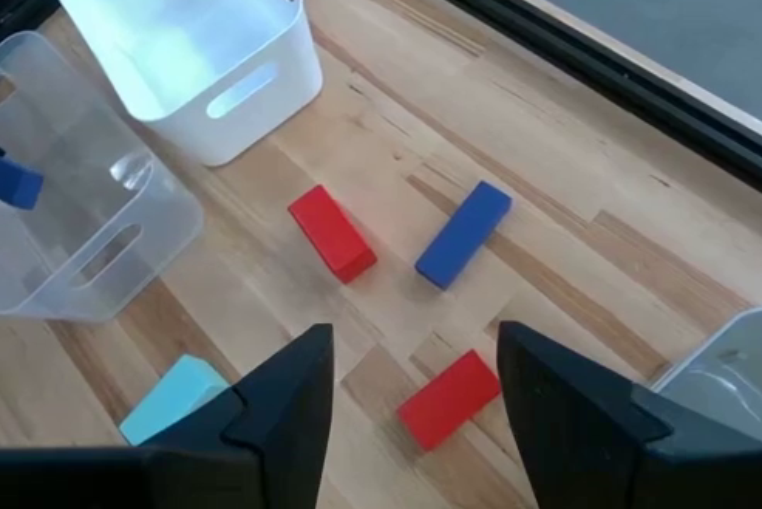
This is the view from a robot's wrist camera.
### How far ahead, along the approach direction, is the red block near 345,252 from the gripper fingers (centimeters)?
21.0 centimeters

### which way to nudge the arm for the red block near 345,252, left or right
left

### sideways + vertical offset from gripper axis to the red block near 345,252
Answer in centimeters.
left 3.0 centimeters, down 5.6 centimeters

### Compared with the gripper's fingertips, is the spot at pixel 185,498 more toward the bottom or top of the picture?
bottom

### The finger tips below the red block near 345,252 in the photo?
yes

